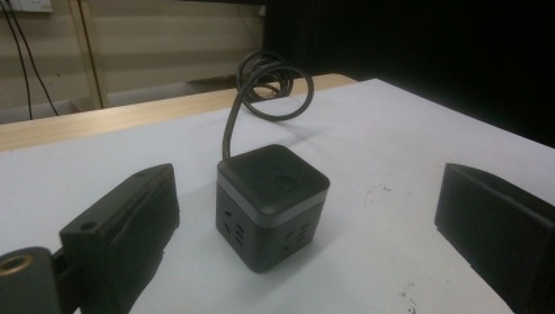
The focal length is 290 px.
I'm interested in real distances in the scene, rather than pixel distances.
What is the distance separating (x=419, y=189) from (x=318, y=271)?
0.530 feet

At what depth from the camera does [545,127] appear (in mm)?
595

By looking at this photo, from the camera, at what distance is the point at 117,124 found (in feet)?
1.158

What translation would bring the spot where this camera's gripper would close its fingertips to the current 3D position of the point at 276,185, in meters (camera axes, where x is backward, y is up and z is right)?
(-0.066, -0.010, -0.010)

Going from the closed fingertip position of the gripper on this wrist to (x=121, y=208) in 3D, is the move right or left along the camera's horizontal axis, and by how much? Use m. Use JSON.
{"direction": "left", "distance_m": 0.045}

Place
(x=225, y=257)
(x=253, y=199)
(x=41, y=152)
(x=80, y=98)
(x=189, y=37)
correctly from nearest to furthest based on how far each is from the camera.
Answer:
(x=253, y=199) < (x=225, y=257) < (x=41, y=152) < (x=80, y=98) < (x=189, y=37)

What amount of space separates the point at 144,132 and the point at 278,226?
21.2 cm

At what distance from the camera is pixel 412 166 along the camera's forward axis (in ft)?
1.087

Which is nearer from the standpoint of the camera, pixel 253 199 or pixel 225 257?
pixel 253 199

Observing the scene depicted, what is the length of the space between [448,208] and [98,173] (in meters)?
0.264

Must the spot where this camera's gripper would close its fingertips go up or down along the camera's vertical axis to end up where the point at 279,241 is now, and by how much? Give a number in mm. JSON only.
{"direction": "down", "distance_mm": 46}

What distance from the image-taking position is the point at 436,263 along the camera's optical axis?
0.716ft

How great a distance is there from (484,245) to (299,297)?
0.132 meters

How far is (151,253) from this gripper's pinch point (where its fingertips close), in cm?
6.1

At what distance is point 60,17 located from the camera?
1.060 m

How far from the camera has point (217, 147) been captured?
0.306m

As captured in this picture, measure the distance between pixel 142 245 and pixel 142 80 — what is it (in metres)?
1.528

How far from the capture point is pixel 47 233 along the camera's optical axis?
192 millimetres

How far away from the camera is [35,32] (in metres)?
1.037

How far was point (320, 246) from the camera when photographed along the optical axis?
0.709 ft

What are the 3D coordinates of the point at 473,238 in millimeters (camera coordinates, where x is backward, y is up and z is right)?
(-77, -22, 54)

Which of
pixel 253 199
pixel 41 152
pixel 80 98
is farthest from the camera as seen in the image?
pixel 80 98

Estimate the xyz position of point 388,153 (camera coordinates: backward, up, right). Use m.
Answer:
(-0.347, 0.004, 0.135)

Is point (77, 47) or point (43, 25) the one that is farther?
point (77, 47)

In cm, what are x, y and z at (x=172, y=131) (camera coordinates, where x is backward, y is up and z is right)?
(-31.6, 2.9, -11.8)

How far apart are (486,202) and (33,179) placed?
11.75 inches

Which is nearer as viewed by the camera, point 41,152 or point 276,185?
point 276,185
